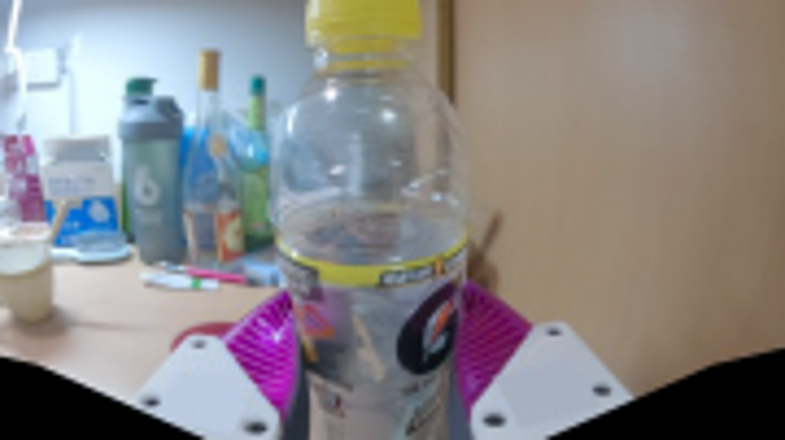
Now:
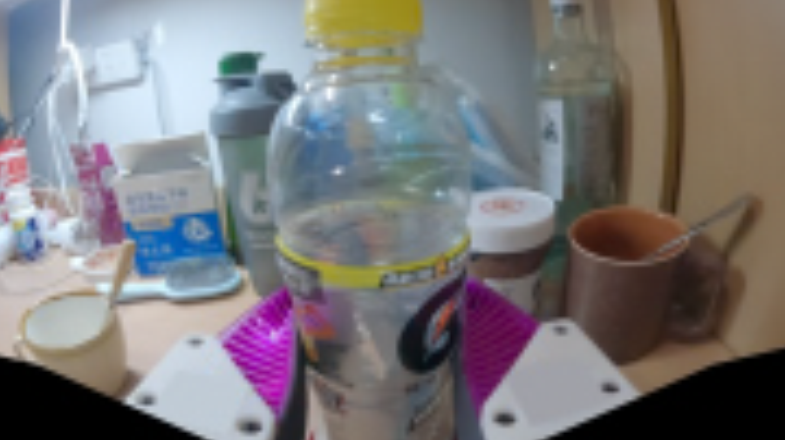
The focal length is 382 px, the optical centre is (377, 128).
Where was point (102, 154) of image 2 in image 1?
[28, 144]
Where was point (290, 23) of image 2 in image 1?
[180, 53]
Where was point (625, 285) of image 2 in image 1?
hidden
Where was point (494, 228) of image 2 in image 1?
hidden
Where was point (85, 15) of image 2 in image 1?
[19, 18]
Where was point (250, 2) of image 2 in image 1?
[152, 31]
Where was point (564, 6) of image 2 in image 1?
hidden
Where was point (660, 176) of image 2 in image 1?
hidden
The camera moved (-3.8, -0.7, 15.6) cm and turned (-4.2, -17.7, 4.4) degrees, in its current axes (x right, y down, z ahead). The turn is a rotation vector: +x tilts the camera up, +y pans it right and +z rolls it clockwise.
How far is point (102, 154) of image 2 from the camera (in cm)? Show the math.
Same point in image 1: (28, 144)
Lens distortion: too large to triangulate
Depth by eye: about 43.5 cm
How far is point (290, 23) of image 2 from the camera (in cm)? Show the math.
Same point in image 1: (180, 53)
Lens distortion: too large to triangulate
Depth by eye: about 62.1 cm
